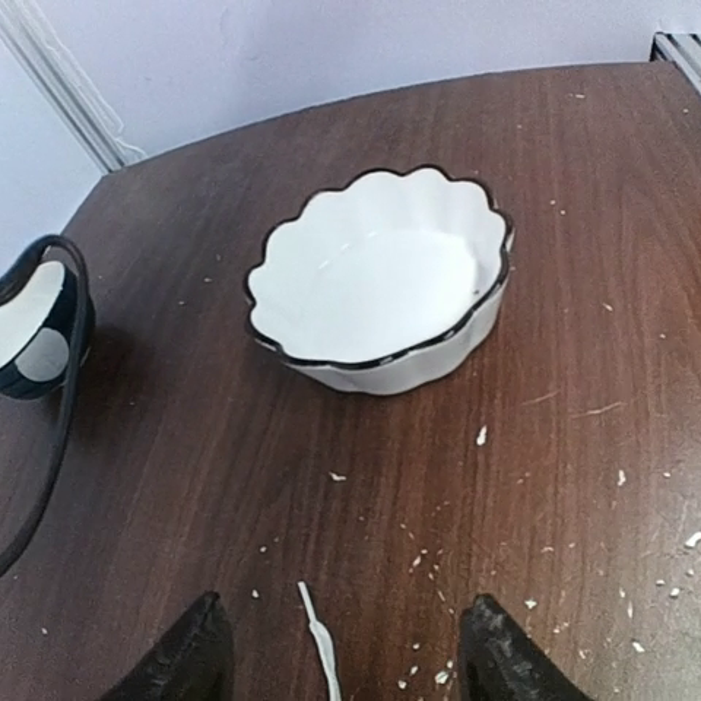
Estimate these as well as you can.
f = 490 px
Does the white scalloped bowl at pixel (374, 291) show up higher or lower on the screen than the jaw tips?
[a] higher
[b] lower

a

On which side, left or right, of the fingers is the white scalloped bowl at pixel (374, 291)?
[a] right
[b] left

a

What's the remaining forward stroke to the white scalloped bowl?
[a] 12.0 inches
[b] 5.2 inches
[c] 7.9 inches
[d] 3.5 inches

c

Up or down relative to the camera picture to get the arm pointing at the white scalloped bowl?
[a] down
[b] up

b

